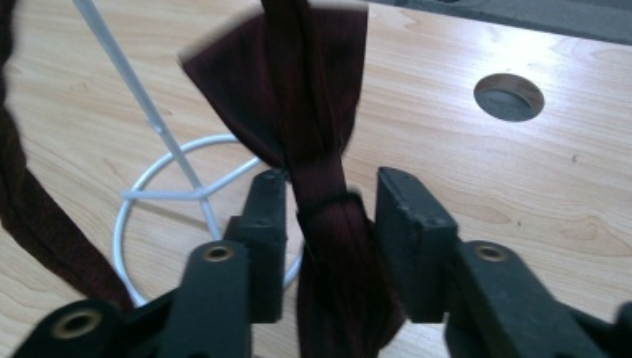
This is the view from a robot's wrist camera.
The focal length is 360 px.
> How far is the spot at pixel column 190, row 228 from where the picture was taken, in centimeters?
around 23 cm
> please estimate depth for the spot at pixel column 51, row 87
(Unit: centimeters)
around 32 cm
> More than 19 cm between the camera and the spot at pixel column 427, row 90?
yes
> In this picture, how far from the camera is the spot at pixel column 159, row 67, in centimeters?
around 32 cm
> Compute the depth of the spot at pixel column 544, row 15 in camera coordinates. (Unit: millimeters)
around 1223 mm
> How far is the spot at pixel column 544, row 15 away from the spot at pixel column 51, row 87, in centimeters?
around 144 cm
